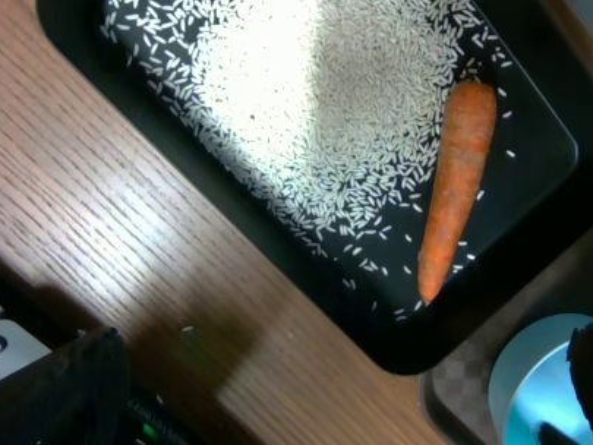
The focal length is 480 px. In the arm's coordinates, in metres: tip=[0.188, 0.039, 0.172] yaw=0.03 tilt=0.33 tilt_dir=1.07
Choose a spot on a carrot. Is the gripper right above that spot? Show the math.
Carrot: at (464, 136)
Going straight down, the gripper lands at: (291, 185)
Gap right in the picture ≈ 0.091 m
Gap up in the picture ≈ 0.030 m
Picture right, in the arm's axes = (cos(yaw), sin(yaw)) = (cos(0.03), sin(0.03)) = (1.000, 0.030)
Picture up, in the arm's axes = (-sin(yaw), cos(yaw)) = (-0.030, 1.000)
Move = gap right × picture right + gap up × picture up = 0.091 × (1.000, 0.030) + 0.030 × (-0.030, 1.000) = (0.090, 0.033) m
Target = tip + move = (0.188, 0.039) + (0.090, 0.033) = (0.278, 0.072) m
Length of the move = √(0.090² + 0.033²) = 0.096 m
Lined up (within 0.02 m)? 0.096 ≥ 0.02, so no
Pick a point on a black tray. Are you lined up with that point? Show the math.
Black tray: at (552, 189)
Going straight down, the gripper lands at: (291, 185)
Gap right in the picture ≈ 0.162 m
Gap up in the picture ≈ -0.005 m
Picture right, in the arm's axes = (cos(yaw), sin(yaw)) = (cos(0.03), sin(0.03)) = (1.000, 0.030)
Picture up, in the arm's axes = (-sin(yaw), cos(yaw)) = (-0.030, 1.000)
Move = gap right × picture right + gap up × picture up = 0.162 × (1.000, 0.030) + (-0.005) × (-0.030, 1.000) = (0.162, 0.000) m
Target = tip + move = (0.188, 0.039) + (0.162, 0.000) = (0.350, 0.039) m
Length of the move = √(0.162² + 0.000²) = 0.162 m
Lined up (within 0.02 m)? 0.162 ≥ 0.02, so no
